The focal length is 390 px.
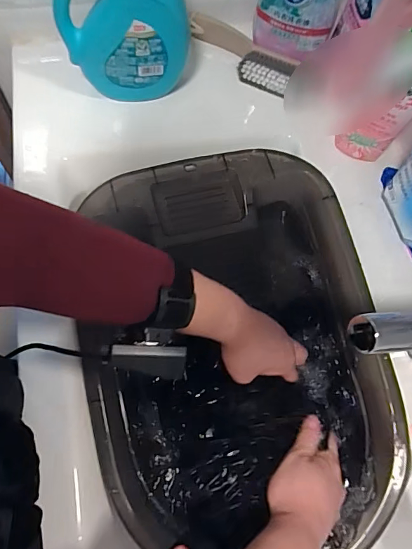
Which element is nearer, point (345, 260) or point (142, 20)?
point (142, 20)

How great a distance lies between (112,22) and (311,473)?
0.51m

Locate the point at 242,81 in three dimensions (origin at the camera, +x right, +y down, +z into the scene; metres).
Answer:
(0.051, -0.279, 0.564)

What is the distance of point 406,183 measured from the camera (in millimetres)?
474

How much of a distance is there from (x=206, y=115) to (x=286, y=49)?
0.14 m

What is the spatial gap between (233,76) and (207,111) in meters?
0.06

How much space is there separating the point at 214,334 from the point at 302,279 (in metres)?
0.19

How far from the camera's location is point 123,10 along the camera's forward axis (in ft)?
1.34

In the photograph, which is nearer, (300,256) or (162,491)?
(162,491)

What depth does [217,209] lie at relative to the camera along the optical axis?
0.50 m

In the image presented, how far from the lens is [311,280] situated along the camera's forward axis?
0.50 m

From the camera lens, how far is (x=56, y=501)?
14.68 inches

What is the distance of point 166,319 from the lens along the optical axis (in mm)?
321

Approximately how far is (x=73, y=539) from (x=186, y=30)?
1.778 ft

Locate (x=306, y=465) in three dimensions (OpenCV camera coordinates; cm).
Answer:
(9.5, 18.1, 38.9)

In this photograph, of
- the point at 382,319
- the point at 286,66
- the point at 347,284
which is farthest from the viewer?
the point at 286,66

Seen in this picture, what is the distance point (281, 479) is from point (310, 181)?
343mm

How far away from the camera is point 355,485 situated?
42.7 centimetres

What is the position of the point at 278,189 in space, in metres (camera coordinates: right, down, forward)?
(0.095, -0.113, 0.525)

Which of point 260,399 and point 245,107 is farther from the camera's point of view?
point 245,107

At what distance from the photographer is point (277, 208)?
557 mm

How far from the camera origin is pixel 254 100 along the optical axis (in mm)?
574

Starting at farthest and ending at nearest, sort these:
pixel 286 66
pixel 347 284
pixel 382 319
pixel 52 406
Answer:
1. pixel 286 66
2. pixel 347 284
3. pixel 52 406
4. pixel 382 319
